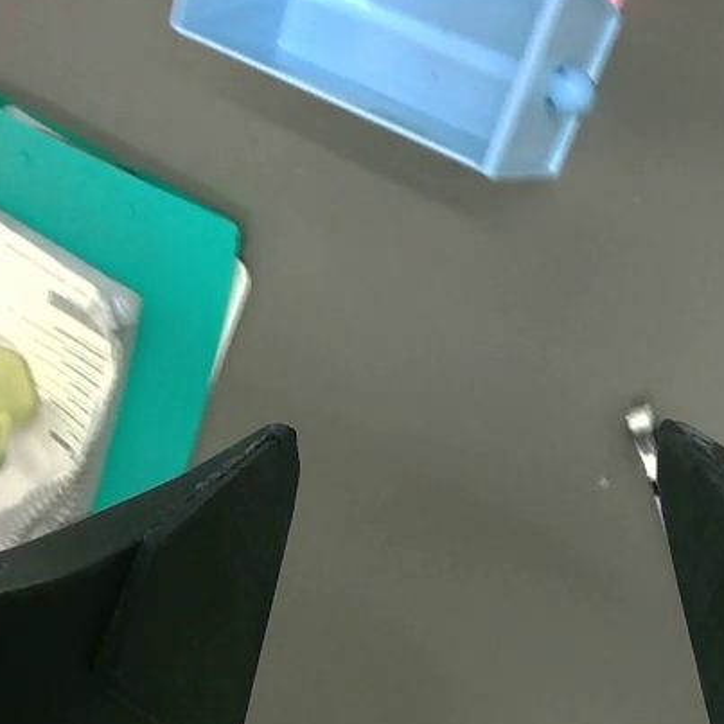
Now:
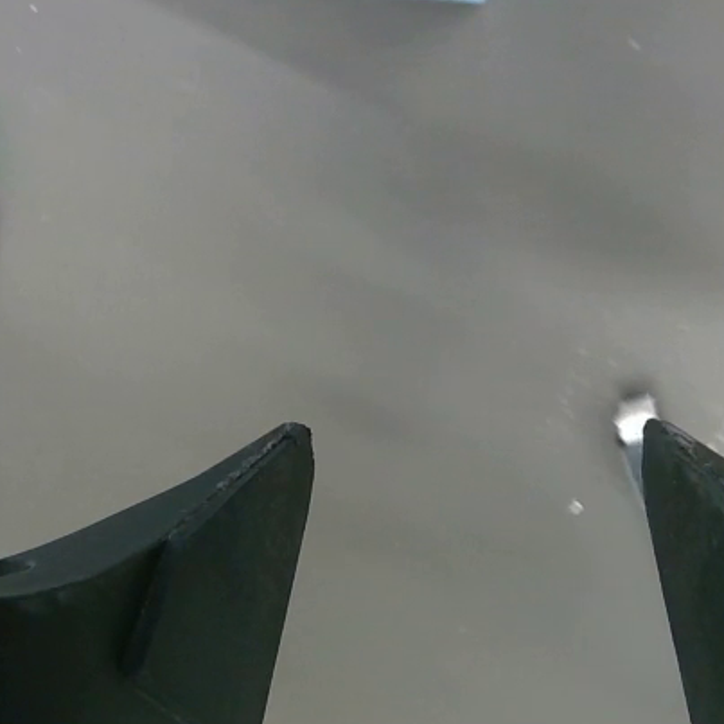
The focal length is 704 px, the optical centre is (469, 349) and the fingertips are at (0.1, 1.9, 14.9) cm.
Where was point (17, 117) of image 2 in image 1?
[277, 231]
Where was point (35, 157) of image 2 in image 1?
[284, 254]
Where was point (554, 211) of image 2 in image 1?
[595, 294]
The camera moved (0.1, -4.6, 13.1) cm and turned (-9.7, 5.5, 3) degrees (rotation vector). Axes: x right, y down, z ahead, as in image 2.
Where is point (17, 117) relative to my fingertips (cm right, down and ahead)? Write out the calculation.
In image 1: (277, 231)
Lens distortion: small
With the camera's turn undone = (277, 231) rotated by (9.7, -5.5, -3) degrees = (182, 111)
Parallax in x = 182 - 17 = 165 px
Pixels from centre = 182 - 469 = -287 px
Depth = (focal length * move right - pixels from centre * move ahead) / parallax = (704 * 0.1 - (-287) * 13.1) / 165 = (70.4 - (-3759.7)) / 165 = 3830.1 / 165 = 23.2 cm
Right of the camera ≈ -15.1 cm
Down from the camera ≈ -7.8 cm
Offset = (right, down, depth) - fingertips = (-15.1, -7.8, 23.2) - (0.1, 1.9, 14.9) = (-15.2, -9.7, 8.3) cm
Would the fingertips close on that exact spot? no
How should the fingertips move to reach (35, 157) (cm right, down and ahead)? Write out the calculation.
In image 1: (284, 254)
Lens distortion: small
With the camera's turn undone = (284, 254) rotated by (9.7, -5.5, -3) degrees = (193, 136)
Parallax in x = 193 - 35 = 158 px
Pixels from centre = 193 - 469 = -276 px
Depth = (focal length * move right - pixels from centre * move ahead) / parallax = (704 * 0.1 - (-276) * 13.1) / 158 = (70.4 - (-3615.6)) / 158 = 3686 / 158 = 23.3 cm
Right of the camera ≈ -14.5 cm
Down from the camera ≈ -6.5 cm
Offset = (right, down, depth) - fingertips = (-14.5, -6.5, 23.3) - (0.1, 1.9, 14.9) = (-14.6, -8.4, 8.4) cm
Would the fingertips close on that exact spot? no
